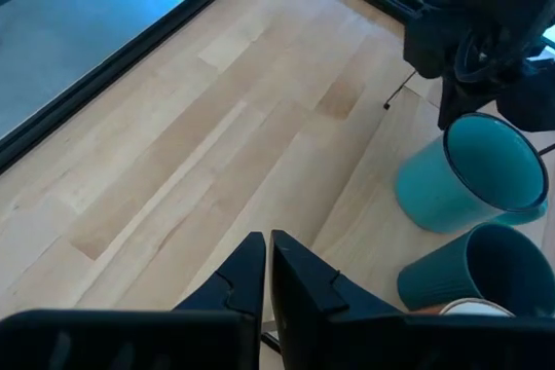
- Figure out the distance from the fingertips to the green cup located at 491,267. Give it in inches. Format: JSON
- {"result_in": 11.8}
